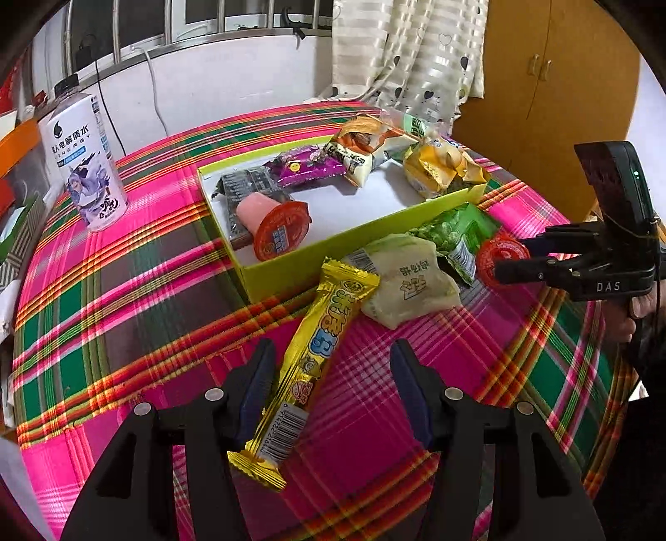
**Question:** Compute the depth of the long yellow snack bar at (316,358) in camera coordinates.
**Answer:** 4.6 inches

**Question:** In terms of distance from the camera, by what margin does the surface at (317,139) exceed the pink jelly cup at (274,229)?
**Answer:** 4.2 inches

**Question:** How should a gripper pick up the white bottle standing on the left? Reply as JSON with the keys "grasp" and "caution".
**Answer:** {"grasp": "close the jaws around the sides of the bottle's body", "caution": "keep it upright and do not squeeze too hard"}

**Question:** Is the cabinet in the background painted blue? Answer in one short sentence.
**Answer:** No, the cabinet is a brown wood colour.

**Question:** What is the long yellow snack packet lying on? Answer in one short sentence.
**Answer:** It is lying on the plaid tablecloth.

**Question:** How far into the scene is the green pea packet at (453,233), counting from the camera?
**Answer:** 6.9 inches

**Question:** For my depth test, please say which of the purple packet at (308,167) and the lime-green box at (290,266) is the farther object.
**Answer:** The purple packet

